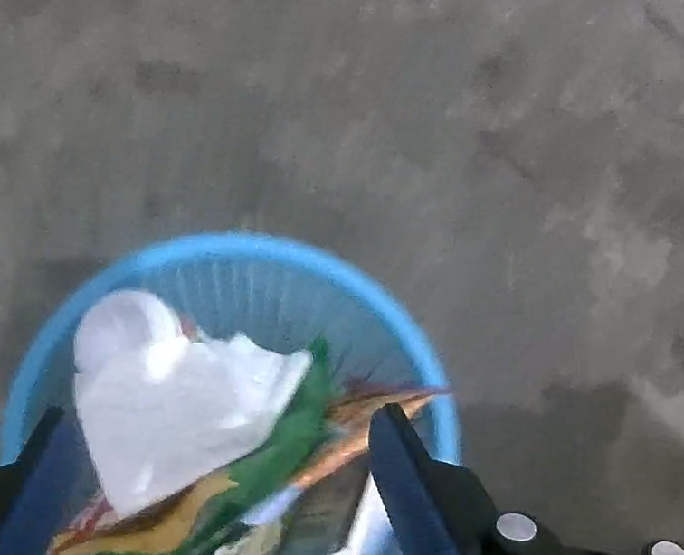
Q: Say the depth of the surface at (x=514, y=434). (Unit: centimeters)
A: Estimated at 54.9 cm.
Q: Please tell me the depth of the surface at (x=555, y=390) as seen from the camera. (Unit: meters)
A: The camera is 0.576 m from the surface at (x=555, y=390).
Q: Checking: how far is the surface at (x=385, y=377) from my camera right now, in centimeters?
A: Close to 34.1 cm.
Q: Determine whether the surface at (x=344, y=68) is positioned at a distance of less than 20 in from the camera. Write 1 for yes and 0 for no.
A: 0
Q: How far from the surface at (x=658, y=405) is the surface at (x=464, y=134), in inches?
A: Around 16.4 in.
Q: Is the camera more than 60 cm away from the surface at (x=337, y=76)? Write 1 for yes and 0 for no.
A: 1
